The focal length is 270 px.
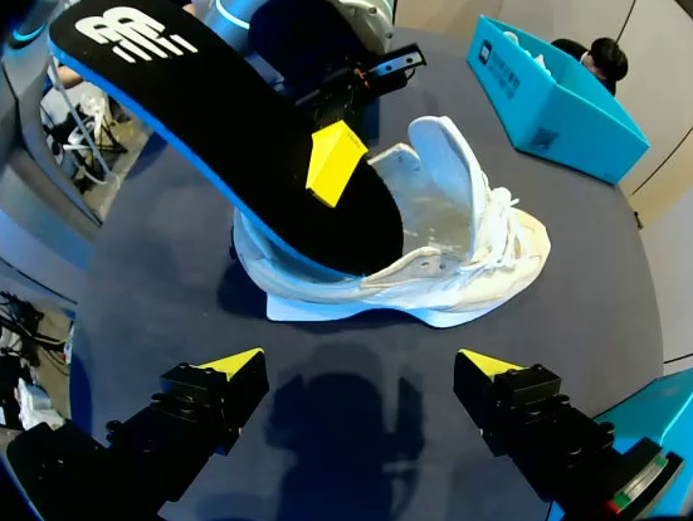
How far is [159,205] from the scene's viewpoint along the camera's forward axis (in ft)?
0.95

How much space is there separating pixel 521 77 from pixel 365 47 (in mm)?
328

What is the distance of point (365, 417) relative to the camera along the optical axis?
7.88 inches

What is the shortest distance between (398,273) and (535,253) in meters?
0.14

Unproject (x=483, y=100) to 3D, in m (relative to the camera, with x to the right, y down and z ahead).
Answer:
(0.259, -0.310, 0.392)

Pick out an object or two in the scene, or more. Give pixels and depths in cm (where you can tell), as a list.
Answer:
- white shoe (477, 252)
- black insole (213, 118): 7.7 cm

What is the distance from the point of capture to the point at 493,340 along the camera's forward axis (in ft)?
0.73

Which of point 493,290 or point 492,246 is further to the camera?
point 493,290

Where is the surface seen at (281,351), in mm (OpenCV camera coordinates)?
(-59, 82, 223)

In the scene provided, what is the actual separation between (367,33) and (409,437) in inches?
13.00

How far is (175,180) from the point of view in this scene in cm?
30.6

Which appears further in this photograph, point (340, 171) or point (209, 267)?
point (209, 267)

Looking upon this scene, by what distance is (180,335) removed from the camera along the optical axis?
226 mm

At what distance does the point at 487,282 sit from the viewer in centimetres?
19.1

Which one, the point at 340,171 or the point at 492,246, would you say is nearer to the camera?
the point at 340,171

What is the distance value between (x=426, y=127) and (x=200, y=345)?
262 millimetres

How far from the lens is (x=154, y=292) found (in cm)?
24.3

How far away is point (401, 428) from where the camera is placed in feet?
0.64
